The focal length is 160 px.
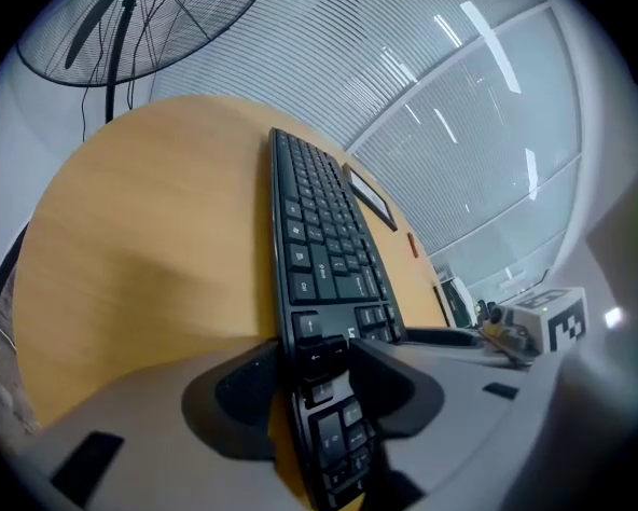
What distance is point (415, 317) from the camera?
26.6 centimetres

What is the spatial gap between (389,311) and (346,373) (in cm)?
8.2

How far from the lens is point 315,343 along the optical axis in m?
0.091

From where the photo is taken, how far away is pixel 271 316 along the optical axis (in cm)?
10.8

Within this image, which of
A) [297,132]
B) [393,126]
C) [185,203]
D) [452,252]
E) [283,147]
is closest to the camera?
[185,203]

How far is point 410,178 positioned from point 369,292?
901 millimetres

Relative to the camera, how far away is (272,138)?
0.570 ft

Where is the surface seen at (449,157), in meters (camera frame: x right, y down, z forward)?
(0.683, -0.513, 0.649)

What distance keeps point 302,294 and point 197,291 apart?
0.066 metres

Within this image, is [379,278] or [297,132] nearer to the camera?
[379,278]

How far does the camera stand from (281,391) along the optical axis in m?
0.080

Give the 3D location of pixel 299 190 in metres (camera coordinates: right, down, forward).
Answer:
(-0.018, -0.060, 0.142)

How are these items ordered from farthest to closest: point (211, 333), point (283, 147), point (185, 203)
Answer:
point (283, 147) → point (185, 203) → point (211, 333)

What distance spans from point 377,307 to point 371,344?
2.74 inches

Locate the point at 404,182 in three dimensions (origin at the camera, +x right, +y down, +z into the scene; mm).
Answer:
(472, -403, 804)

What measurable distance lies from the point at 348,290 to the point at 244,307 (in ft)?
0.248

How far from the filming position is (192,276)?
3.38 inches

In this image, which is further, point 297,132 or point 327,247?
point 297,132

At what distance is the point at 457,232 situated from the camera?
1015mm

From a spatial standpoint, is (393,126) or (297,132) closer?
(297,132)

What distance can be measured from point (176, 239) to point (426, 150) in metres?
0.987

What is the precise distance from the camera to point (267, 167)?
7.94 inches

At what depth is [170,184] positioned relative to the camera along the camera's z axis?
0.327ft
